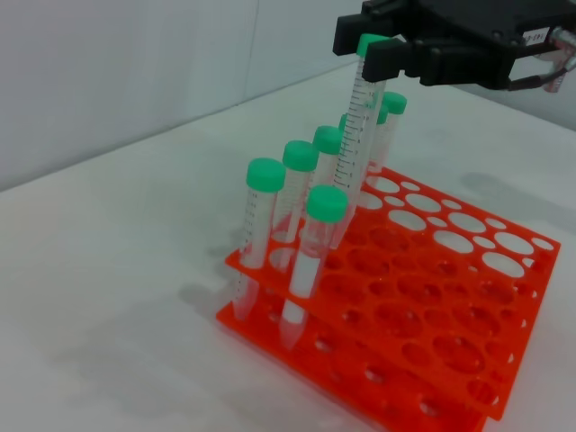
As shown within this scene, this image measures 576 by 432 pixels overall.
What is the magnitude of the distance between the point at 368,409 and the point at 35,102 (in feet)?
1.014

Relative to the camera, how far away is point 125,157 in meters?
0.472

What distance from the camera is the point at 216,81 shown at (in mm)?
575

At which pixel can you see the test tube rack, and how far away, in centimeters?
[423, 298], 32.4 centimeters

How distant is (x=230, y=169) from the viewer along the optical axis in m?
0.492

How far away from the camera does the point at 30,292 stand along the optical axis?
12.74 inches

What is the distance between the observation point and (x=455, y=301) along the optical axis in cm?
32.4

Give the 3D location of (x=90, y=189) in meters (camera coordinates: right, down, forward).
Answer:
(-0.147, -0.023, 0.423)

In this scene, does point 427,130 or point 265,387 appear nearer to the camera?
point 265,387

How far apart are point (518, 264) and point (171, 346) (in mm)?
246

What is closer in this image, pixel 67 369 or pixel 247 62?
pixel 67 369

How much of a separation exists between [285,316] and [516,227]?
215 millimetres

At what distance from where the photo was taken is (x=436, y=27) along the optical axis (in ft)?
0.932

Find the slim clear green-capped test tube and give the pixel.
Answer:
(355, 126)

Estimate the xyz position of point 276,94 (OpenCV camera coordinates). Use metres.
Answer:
(-0.006, -0.154, 0.677)

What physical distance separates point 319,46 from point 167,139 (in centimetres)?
32.0

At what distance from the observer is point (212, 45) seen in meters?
0.543

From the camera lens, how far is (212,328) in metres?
0.327

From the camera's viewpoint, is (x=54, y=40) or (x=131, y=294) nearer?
(x=131, y=294)
